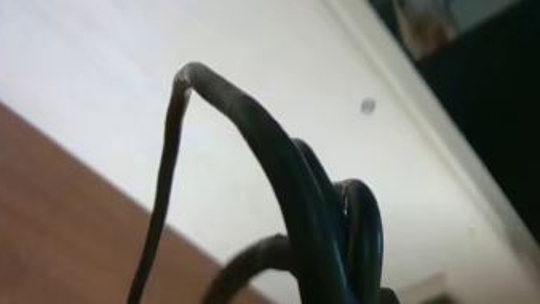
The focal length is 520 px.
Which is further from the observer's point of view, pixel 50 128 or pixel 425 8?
pixel 50 128

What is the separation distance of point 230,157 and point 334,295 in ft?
1.94

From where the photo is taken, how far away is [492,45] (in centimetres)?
58.2

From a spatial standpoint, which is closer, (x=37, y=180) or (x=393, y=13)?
(x=393, y=13)

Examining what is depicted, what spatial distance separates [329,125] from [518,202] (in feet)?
1.16

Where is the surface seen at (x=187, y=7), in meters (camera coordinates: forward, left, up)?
(0.538, 0.080, 0.145)

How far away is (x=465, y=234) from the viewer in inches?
28.58

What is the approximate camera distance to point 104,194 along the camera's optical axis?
689mm

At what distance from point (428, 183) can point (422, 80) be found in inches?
5.47

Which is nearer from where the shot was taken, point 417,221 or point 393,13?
point 393,13

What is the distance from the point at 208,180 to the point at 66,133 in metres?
0.17

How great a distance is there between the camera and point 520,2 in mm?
542

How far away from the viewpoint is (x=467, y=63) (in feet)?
1.97

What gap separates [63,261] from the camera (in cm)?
60.2

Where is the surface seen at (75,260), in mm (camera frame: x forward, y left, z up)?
(614, 206, -117)

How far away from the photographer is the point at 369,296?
0.263ft

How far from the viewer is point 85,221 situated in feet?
2.12
